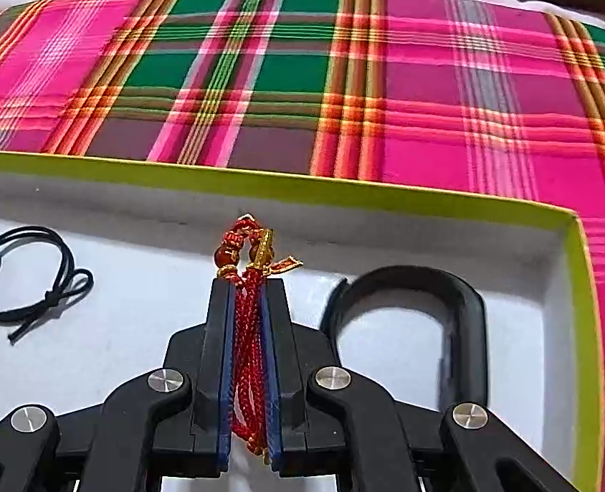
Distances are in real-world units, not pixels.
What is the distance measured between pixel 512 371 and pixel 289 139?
13.5 centimetres

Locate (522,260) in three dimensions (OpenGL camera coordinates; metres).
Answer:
(0.080, -0.008, -0.146)

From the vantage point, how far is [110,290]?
0.516 feet

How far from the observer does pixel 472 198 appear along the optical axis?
0.136m

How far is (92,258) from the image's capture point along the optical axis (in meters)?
0.164

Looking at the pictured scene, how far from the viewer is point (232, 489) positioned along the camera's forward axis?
12.3cm

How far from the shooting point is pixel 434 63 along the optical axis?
0.708ft

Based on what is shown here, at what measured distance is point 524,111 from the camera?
0.196m

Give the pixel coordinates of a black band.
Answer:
[453, 311]

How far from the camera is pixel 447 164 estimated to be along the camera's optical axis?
184 mm

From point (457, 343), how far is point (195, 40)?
0.713ft

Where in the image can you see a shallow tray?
[577, 346]

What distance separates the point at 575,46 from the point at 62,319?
1.025ft

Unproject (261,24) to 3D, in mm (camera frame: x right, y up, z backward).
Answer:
(-22, 132, -240)

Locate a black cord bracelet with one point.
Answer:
(30,275)

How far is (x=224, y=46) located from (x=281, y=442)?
0.732 ft

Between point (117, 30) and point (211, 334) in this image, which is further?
point (117, 30)

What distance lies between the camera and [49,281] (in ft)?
0.522

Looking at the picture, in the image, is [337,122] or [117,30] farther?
[117,30]

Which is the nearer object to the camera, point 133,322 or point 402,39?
point 133,322
